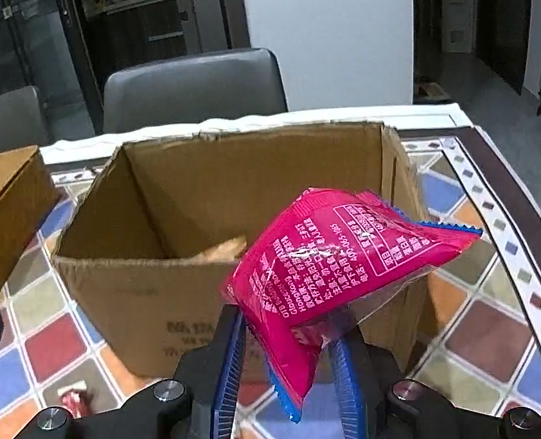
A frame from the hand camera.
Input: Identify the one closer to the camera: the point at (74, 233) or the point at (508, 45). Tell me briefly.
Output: That's the point at (74, 233).
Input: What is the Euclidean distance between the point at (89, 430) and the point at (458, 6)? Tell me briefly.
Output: 363.6 cm or so.
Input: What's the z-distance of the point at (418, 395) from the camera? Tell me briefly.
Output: 7.1 cm or so.
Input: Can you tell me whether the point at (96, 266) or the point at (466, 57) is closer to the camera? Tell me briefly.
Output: The closer one is the point at (96, 266).
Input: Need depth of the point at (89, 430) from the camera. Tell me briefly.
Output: Estimated at 6.6 cm.
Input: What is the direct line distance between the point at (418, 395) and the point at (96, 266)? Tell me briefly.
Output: ~19.7 cm
